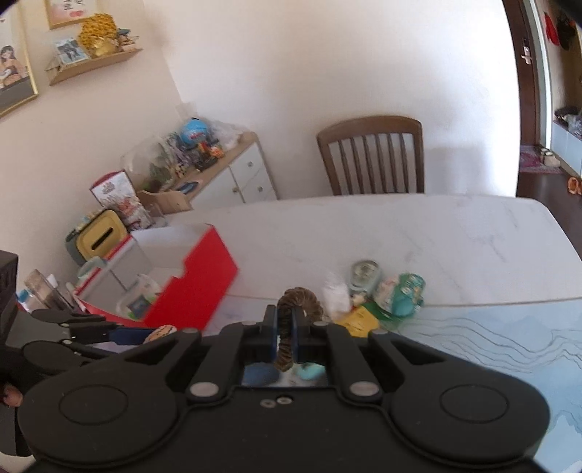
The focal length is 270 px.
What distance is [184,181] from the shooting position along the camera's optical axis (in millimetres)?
1023

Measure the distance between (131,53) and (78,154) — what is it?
511mm

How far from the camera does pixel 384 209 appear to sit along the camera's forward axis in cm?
52.0

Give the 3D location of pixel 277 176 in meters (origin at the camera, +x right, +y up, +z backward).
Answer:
(-0.042, 0.374, -1.391)

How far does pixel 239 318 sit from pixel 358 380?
0.376 meters

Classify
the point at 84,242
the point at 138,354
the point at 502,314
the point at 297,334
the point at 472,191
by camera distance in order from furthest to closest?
the point at 472,191, the point at 84,242, the point at 502,314, the point at 297,334, the point at 138,354

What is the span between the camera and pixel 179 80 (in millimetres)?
1151

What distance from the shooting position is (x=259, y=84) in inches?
42.62

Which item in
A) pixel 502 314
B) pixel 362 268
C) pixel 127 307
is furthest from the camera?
pixel 127 307

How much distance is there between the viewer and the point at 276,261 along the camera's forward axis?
49.9cm

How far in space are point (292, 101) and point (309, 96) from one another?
8.5 cm

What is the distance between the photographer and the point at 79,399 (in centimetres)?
4.1

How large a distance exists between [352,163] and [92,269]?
42.34 inches

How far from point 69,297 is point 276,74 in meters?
1.186

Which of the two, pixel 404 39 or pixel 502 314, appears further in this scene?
pixel 404 39

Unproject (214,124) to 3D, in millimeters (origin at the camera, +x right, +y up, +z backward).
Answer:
(-362, 630, -1251)

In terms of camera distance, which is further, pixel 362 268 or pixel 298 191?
pixel 298 191

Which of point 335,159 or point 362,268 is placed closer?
point 362,268

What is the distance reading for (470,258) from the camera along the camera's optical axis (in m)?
0.354

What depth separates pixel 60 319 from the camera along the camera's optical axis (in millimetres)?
180

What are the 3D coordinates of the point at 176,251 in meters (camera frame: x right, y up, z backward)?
(-0.233, -0.008, -0.546)

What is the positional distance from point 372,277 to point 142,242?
50.5 centimetres

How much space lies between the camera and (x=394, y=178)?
1.117 m
